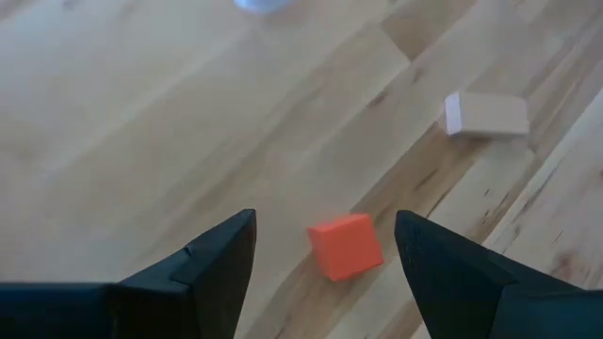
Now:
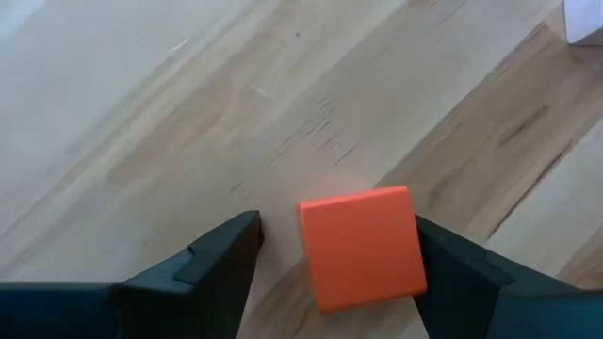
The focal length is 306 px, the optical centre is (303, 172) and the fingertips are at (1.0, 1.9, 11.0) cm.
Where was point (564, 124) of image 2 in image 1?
[446, 179]
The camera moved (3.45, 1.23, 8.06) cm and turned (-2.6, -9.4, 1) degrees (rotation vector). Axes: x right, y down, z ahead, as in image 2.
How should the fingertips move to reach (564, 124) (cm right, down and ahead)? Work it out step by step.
Same point in image 1: (446, 179)
Lens distortion: small
Corrected for the turn = (446, 179) rotated by (2.6, 9.4, -1) degrees = (513, 162)
Shift in x = 513 − 564 = -51 px
Pixels from centre = 513 − 303 = 210 px
Depth = (focal length × move right − pixels from centre × move ahead) / shift = (306 × 3.45 − 210 × 8.06) / (-51) = (1055.7 − 1692.6) / (-51) = -636.9 / (-51) = 12.5 cm
Right of the camera = (x − centre x) × depth / focal length = (564 − 303) × 12.5 / 306 = 10.7 cm
Down from the camera = (y − centre y) × depth / focal length = (124 − 172) × 12.5 / 306 = -2.0 cm
Offset = (right, down, depth) − fingertips = (10.7, -2.0, 12.5) − (1.0, 1.9, 11.0) = (9.7, -3.9, 1.5) cm
Between the fingers? no
